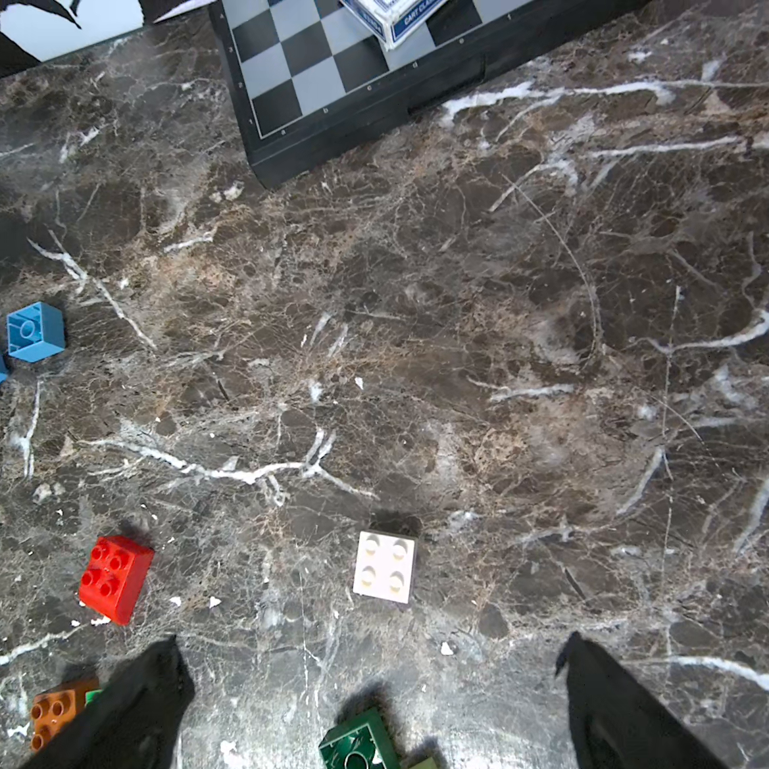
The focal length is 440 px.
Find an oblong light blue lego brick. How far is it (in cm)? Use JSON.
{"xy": [34, 324], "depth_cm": 33.6}
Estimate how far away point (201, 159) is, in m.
0.354
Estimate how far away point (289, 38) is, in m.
0.318
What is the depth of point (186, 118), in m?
0.365
